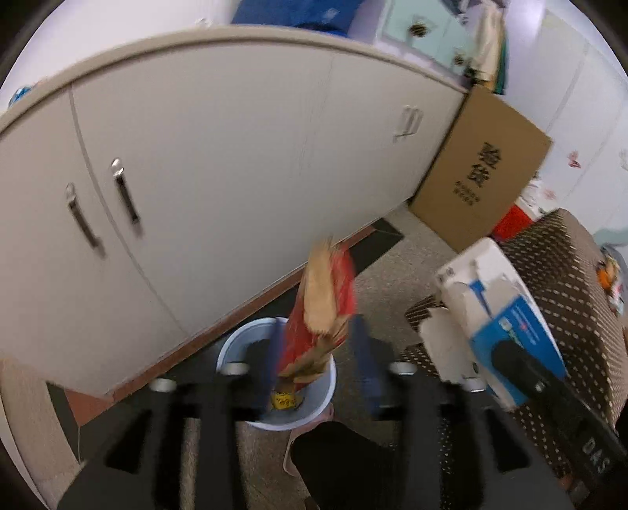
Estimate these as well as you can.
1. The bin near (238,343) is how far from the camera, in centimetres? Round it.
Close to 51 centimetres.
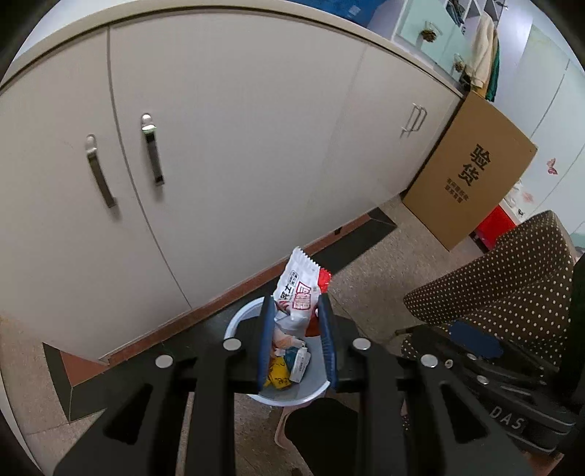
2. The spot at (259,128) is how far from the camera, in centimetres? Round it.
Close to 30 centimetres.
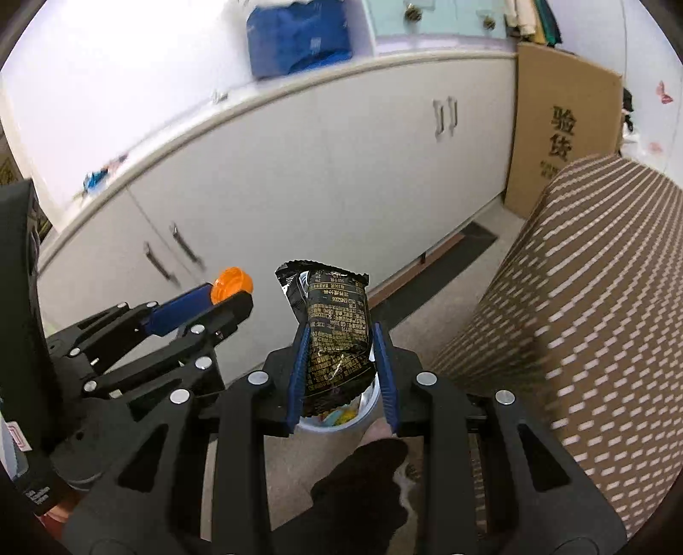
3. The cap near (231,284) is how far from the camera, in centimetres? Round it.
Close to 16 centimetres.
